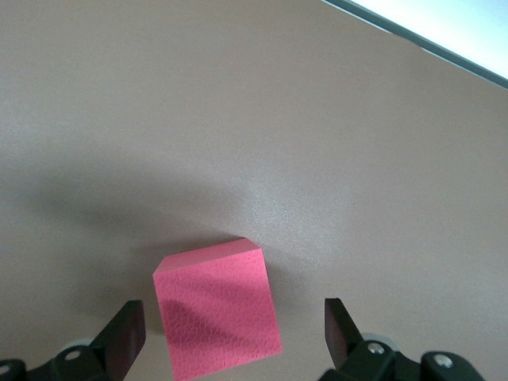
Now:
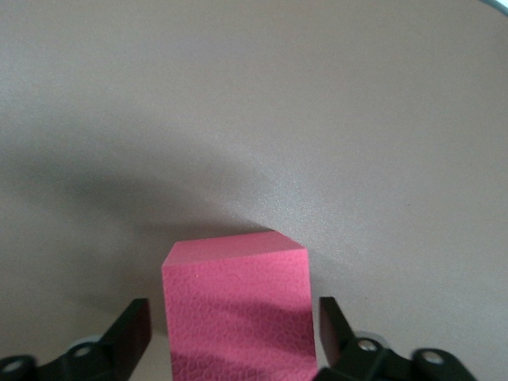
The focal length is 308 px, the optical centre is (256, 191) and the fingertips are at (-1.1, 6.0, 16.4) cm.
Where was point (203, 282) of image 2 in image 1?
[185, 282]
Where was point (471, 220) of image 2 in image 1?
[408, 210]
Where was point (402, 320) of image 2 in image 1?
[361, 299]
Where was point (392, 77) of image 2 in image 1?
[329, 101]
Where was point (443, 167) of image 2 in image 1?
[379, 169]
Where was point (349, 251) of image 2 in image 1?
[309, 247]
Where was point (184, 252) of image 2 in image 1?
[171, 262]
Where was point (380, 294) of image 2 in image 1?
[340, 279]
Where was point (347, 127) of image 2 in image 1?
[295, 146]
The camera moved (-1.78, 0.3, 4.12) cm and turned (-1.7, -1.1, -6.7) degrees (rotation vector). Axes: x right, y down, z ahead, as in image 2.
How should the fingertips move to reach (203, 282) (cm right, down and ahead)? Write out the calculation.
Match in image 1: (185, 282)
Lens distortion: small
Corrected for the turn = (185, 282) rotated by (1.7, 1.1, 6.7) degrees = (182, 263)
Shift in x = 182 - 203 = -21 px
Pixels from centre = 182 - 256 = -74 px
Depth = (focal length * move right - pixels from centre * move ahead) / shift = (308 * (-1.78) - (-74) * 4.12) / (-21) = (-548.24 - (-304.88)) / (-21) = -243.36 / (-21) = 11.6 cm
Right of the camera = (x - centre x) * depth / focal length = (203 - 256) * 11.6 / 308 = -2.0 cm
Down from the camera = (y - centre y) * depth / focal length = (282 - 191) * 11.6 / 308 = 3.4 cm
From the fingertips = (right, down, depth) - fingertips = (-2.0, 3.4, 11.6) - (-1.1, 6.0, 16.4) = (-0.9, -2.6, -4.8) cm
Between the fingers? no
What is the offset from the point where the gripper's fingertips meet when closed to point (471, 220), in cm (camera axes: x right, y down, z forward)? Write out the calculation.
Match in image 1: (408, 210)
Lens distortion: small
Corrected for the turn = (408, 210) rotated by (1.7, 1.1, 6.7) degrees = (412, 219)
Shift in x = 412 - 471 = -59 px
Pixels from centre = 412 - 256 = 156 px
Depth = (focal length * move right - pixels from centre * move ahead) / shift = (308 * (-1.78) - 156 * 4.12) / (-59) = (-548.24 - 642.72) / (-59) = -1190.96 / (-59) = 20.2 cm
Right of the camera ≈ 14.3 cm
Down from the camera ≈ 1.9 cm
From the fingertips = (right, down, depth) - fingertips = (14.3, 1.9, 20.2) - (-1.1, 6.0, 16.4) = (15.4, -4.1, 3.8) cm
Between the fingers? no
